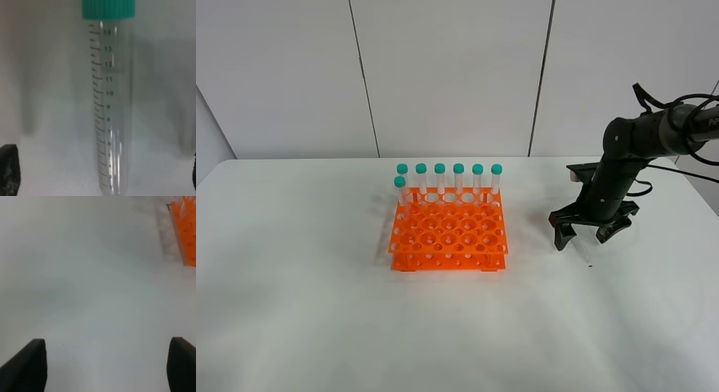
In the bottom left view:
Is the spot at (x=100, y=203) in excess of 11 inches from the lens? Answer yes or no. yes
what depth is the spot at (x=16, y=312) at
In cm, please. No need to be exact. 39 centimetres
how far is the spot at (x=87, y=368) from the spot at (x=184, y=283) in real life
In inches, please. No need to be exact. 9 inches
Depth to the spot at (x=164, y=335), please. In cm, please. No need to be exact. 37 centimetres
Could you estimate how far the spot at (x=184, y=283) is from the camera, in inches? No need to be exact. 17 inches
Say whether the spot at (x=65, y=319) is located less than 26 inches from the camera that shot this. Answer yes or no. yes
